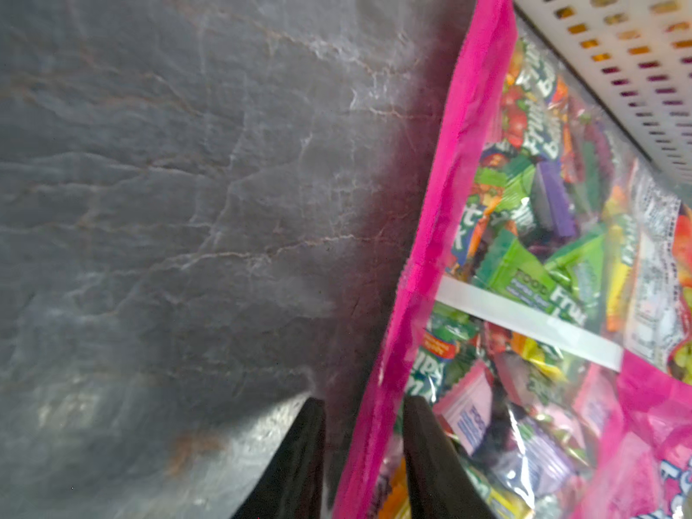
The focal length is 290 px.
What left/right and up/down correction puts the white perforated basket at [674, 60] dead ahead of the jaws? 4.6 inches right, 3.9 inches up.
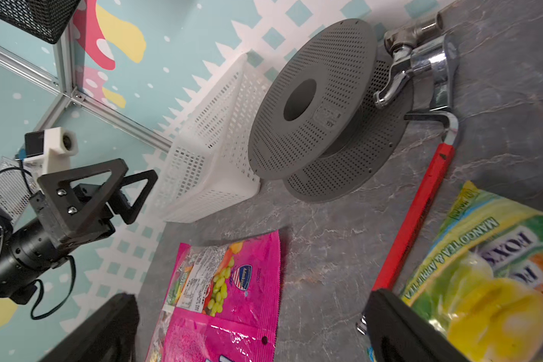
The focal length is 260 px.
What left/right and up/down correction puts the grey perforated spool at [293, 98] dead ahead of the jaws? 2.1 inches right, 0.4 inches up.
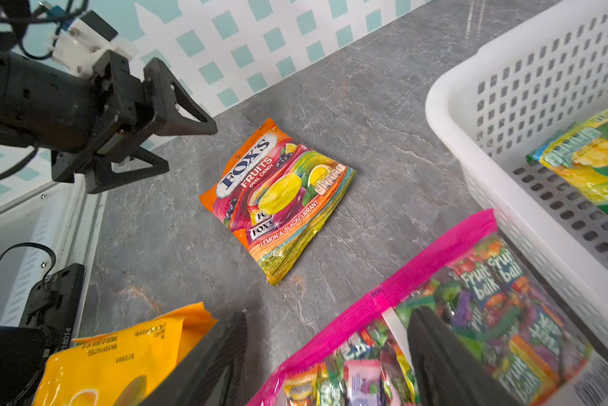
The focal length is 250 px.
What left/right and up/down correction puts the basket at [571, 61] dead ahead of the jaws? 7.9 inches right, 3.1 inches up.
